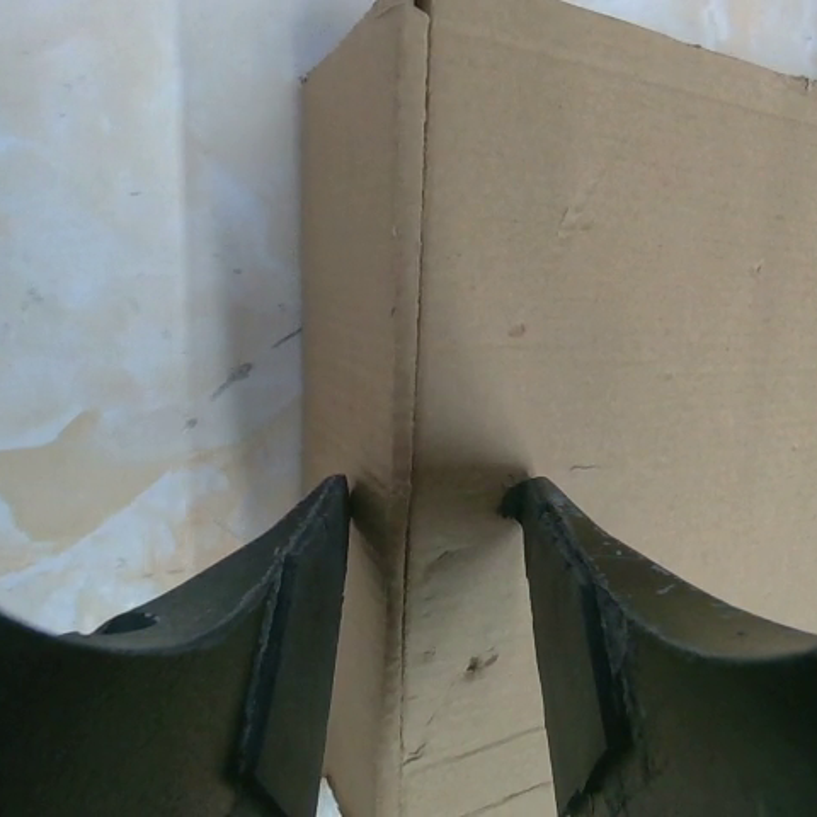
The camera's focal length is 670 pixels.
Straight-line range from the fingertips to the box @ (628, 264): 6.7 cm.
